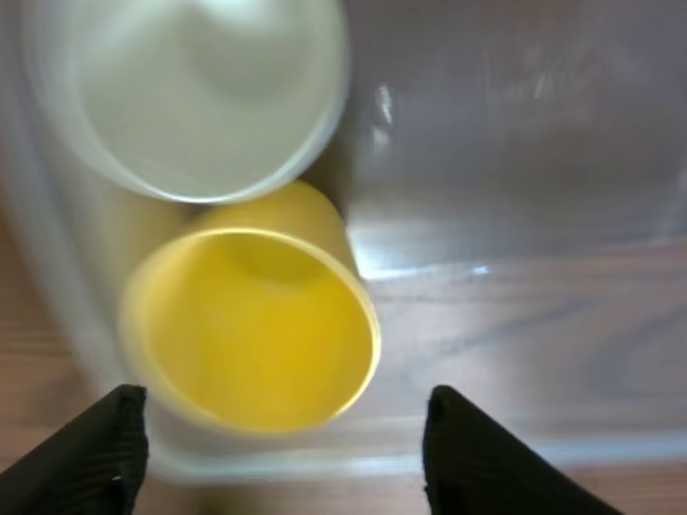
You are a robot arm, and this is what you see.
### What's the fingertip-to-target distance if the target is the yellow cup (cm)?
8.6 cm

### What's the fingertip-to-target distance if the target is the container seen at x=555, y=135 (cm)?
17.2 cm

